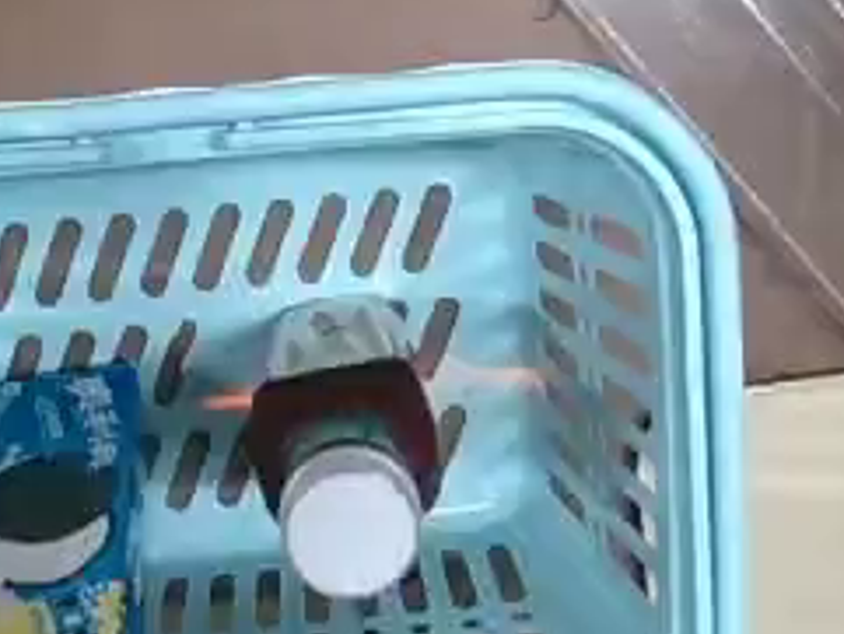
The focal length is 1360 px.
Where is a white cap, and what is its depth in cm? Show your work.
Pixel: (348, 506)
Edge pixels: (351, 446), (351, 597)
Size in the image = 597 - 446 = 151 px
Real size ≈ 4.2 cm
Distance from the camera = focal length × real size / size in the image = 1360 × 4.2 / 151 = 37.8 cm
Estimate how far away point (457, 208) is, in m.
0.563
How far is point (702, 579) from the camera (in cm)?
41.4
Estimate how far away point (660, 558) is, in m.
0.436
